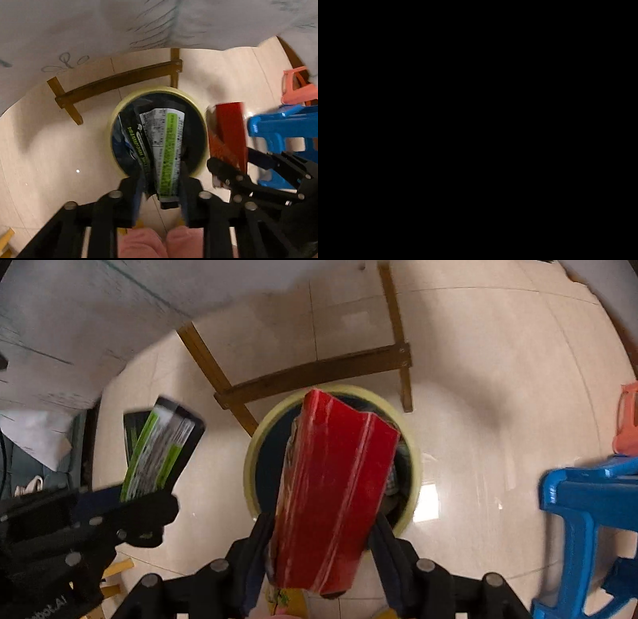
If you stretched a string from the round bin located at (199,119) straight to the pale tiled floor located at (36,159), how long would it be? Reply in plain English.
My estimate is 663 millimeters.
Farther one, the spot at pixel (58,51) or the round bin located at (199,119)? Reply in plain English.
That would be the round bin located at (199,119).
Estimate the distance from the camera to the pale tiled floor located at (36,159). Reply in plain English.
Close to 493 millimeters.
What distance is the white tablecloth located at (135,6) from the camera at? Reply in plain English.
The camera is 57 millimeters from the white tablecloth located at (135,6).
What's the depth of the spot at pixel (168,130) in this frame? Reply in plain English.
Approximately 112 millimeters.
